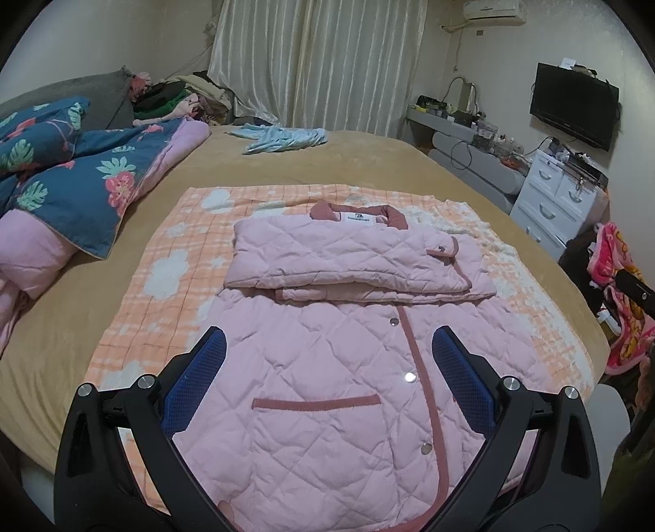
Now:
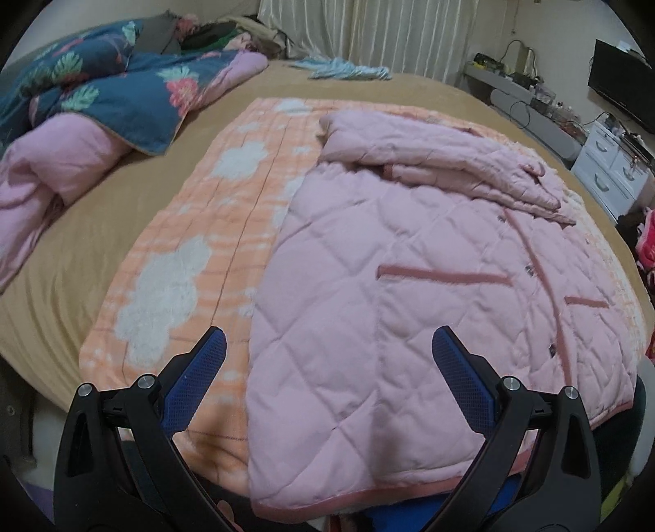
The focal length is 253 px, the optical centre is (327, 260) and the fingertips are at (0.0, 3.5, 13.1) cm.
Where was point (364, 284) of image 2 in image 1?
[240, 415]
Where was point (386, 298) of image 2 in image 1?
[257, 424]
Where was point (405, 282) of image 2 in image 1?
[273, 412]
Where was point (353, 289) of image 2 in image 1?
[232, 419]
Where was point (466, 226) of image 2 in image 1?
[342, 348]
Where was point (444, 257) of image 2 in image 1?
[311, 386]
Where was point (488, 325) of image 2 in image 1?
[340, 443]
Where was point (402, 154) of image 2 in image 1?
[290, 279]
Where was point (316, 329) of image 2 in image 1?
[208, 448]
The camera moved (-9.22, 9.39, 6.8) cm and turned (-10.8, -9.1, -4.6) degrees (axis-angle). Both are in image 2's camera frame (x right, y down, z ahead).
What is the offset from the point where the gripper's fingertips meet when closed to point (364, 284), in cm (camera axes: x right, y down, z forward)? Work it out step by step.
Same point in image 1: (240, 415)
Lens distortion: too large to triangulate
Estimated depth ~ 18.8 cm
Right of the camera = (x - centre x) * depth / focal length = (364 - 327) * 18.8 / 253 = 2.7 cm
Down from the camera = (y - centre y) * depth / focal length = (284 - 260) * 18.8 / 253 = 1.8 cm
From the fingertips = (right, down, depth) - fingertips = (2.7, 1.8, 18.8) - (0.0, 3.5, 13.1) = (2.7, -1.7, 5.7) cm
Would closing now pinch that exact spot? no
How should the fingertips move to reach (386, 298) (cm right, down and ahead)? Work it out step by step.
Same point in image 1: (257, 424)
Lens distortion: too large to triangulate
Estimated depth ~ 18.3 cm
Right of the camera = (x - centre x) * depth / focal length = (386 - 327) * 18.3 / 253 = 4.3 cm
Down from the camera = (y - centre y) * depth / focal length = (298 - 260) * 18.3 / 253 = 2.7 cm
From the fingertips = (right, down, depth) - fingertips = (4.3, 2.7, 18.3) - (0.0, 3.5, 13.1) = (4.3, -0.8, 5.2) cm
Would closing now pinch that exact spot? no
